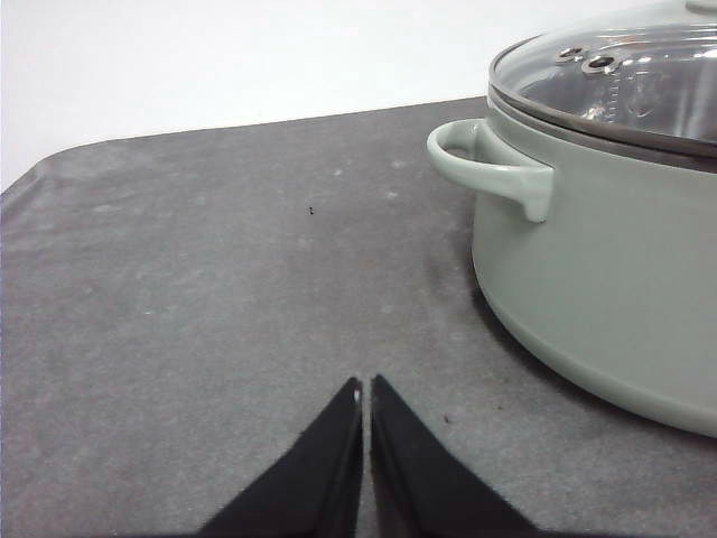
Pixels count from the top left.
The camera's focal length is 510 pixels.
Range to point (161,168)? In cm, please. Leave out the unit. 60.5
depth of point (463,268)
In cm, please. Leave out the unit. 37.3
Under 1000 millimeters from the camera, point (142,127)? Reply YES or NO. YES.
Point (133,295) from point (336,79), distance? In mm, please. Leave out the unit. 438
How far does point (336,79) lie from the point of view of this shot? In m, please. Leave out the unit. 0.694
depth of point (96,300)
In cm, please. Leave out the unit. 37.9
